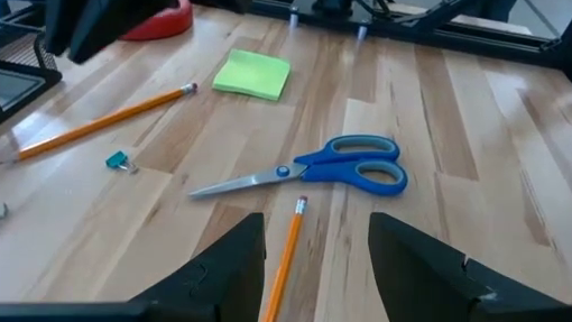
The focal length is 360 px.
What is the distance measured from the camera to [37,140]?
319 millimetres

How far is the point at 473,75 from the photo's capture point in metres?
0.502

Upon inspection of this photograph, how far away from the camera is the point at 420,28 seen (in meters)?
0.552

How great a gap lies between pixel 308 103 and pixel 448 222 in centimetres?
19.3

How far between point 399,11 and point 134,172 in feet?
1.676

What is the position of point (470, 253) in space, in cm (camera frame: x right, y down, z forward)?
(13.9, 6.9, 26.9)

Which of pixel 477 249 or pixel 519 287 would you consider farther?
pixel 477 249

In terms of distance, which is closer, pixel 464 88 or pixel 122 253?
pixel 122 253

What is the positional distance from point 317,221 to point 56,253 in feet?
0.595

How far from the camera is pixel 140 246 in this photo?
9.78 inches

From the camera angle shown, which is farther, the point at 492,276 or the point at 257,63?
the point at 257,63

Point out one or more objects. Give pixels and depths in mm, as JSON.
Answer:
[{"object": "pencil", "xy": [279, 277], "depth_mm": 237}]

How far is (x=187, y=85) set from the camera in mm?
396

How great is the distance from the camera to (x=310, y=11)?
0.560 meters

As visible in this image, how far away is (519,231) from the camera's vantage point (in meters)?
0.289

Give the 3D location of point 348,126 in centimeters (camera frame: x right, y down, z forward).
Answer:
(6.5, -3.6, 37.9)

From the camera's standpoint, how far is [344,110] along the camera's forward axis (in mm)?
403

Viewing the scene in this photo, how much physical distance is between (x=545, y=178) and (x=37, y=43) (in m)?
0.510
